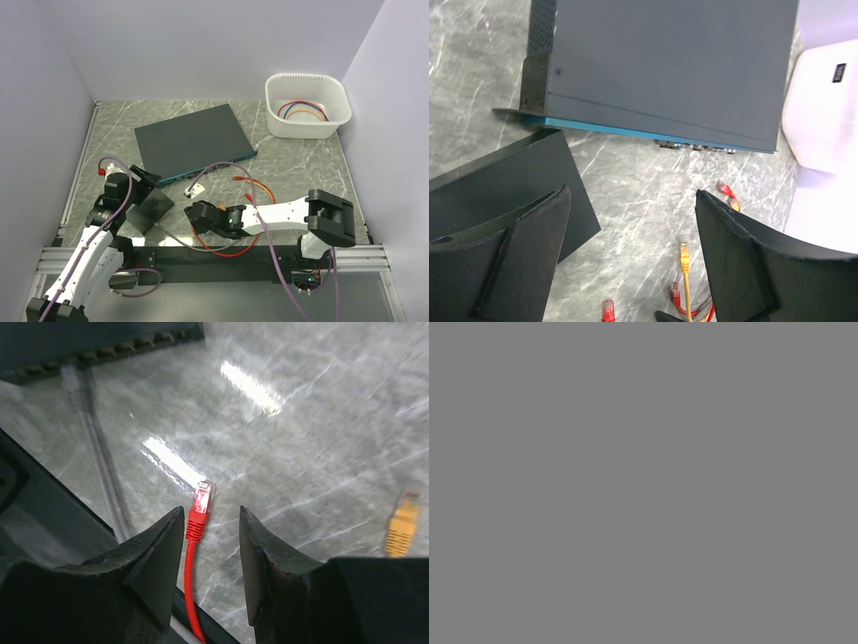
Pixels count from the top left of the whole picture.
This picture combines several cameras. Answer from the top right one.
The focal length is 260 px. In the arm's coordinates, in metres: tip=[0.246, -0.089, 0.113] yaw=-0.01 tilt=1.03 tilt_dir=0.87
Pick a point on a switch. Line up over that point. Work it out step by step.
Switch: pixel (663, 60)
Going straight down, the gripper lands at: (561, 173)
Offset right in the picture ≈ 0.093 m
Offset up in the picture ≈ 0.096 m
Picture right, in the arm's axes = (cos(yaw), sin(yaw)) = (cos(-0.01), sin(-0.01)) = (1.000, -0.010)
Picture up, in the arm's axes = (-sin(yaw), cos(yaw)) = (0.010, 1.000)
Move = offset right × picture right + offset up × picture up = 0.093 × (1.000, -0.010) + 0.096 × (0.010, 1.000) = (0.094, 0.095) m
New position = tip + move = (0.246, -0.089) + (0.094, 0.095) = (0.340, 0.006) m
Distance to move = √(0.094² + 0.095²) = 0.134 m
Lined up before moving (within 0.02 m)? 0.134 ≥ 0.02, so no
